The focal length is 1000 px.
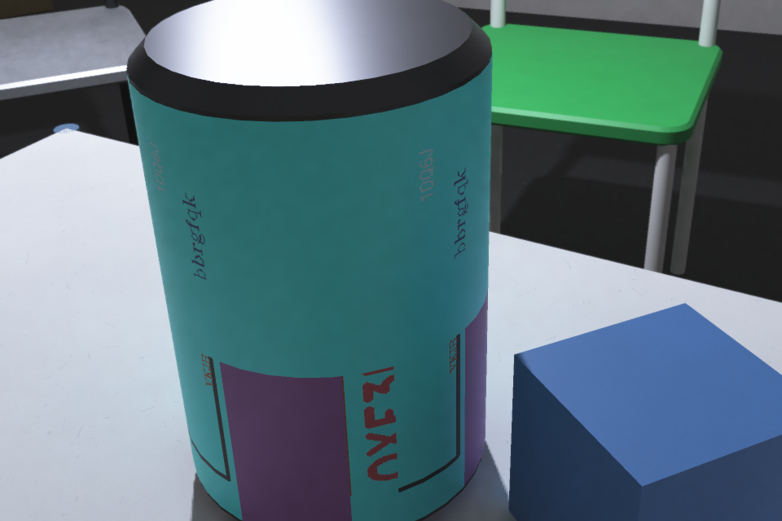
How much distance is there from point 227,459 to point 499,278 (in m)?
0.133

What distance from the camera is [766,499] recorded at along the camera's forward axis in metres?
0.197

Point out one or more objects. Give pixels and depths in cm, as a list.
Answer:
- can (323, 248): 18.6 cm

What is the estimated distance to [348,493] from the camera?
0.713 ft

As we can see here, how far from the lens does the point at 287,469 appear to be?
215mm

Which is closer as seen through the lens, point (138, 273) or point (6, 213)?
point (138, 273)

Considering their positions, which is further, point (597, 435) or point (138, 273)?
point (138, 273)

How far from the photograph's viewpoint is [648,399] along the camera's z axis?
0.200 meters

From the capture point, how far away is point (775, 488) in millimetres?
197

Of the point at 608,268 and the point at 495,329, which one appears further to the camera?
the point at 608,268

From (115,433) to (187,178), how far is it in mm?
106

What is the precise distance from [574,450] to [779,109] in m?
2.708

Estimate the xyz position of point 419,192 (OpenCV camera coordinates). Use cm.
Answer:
(0.5, -1.3, 18.8)

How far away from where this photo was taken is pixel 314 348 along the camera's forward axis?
198 mm

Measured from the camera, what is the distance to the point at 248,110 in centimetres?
17.4

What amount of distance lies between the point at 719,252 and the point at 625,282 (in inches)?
71.19

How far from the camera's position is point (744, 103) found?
107.05 inches

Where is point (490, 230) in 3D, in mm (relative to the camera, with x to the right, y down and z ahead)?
(208, -62, 2085)
